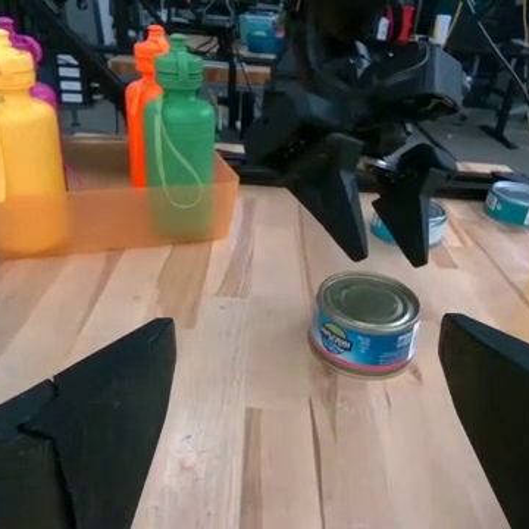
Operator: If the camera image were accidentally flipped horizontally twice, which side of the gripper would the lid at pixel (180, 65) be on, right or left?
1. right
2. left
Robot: 2.
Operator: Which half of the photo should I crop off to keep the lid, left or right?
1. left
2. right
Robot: 2.
